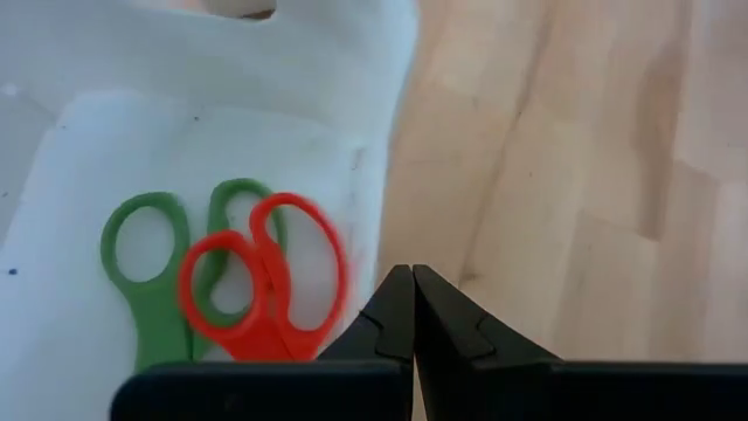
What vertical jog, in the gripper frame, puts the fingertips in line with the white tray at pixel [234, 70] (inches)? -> Move the gripper 2.3 inches up.
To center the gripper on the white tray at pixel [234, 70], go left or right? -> Left, as far as I can tell.
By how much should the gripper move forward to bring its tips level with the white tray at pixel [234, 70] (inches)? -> About 2.8 inches, forward only.
